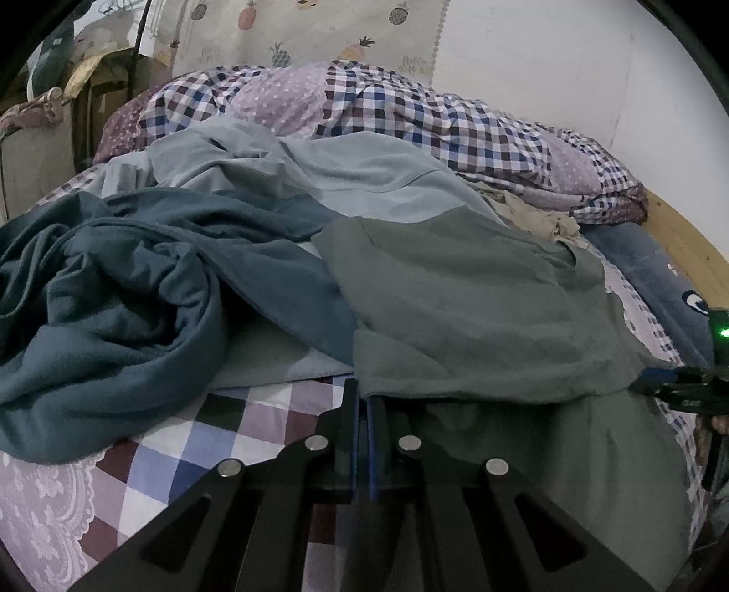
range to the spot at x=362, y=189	0.37 m
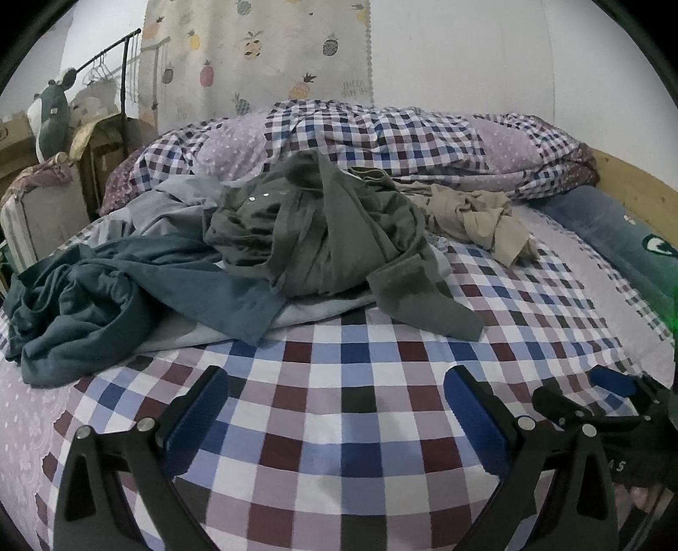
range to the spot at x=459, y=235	0.39 m
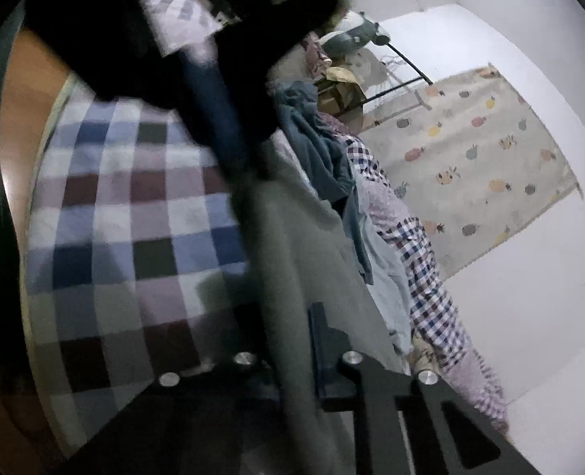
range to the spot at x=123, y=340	0.08 m
